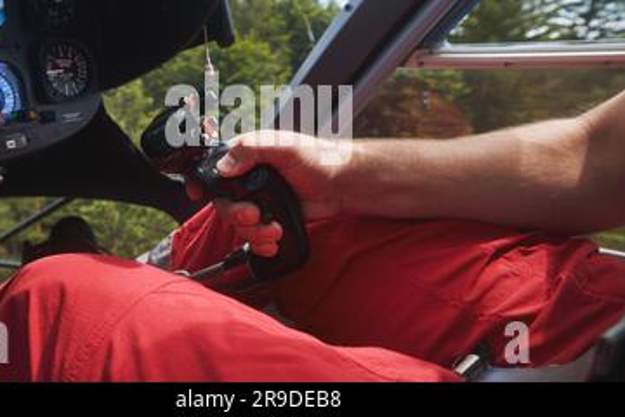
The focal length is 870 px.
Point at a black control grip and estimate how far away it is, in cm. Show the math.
Position in the image: (269, 209)
Endpoints: (216, 148), (302, 264)
Size in the image = √((302 − 216)² + (264 − 148)²) = 144 px
Actual size ≈ 11.9 cm
Distance from the camera = focal length × actual size / size in the image = 870 × 11.9 / 144 = 71.9 cm
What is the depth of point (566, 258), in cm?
64.3
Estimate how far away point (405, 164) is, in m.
0.754
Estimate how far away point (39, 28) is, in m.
1.049
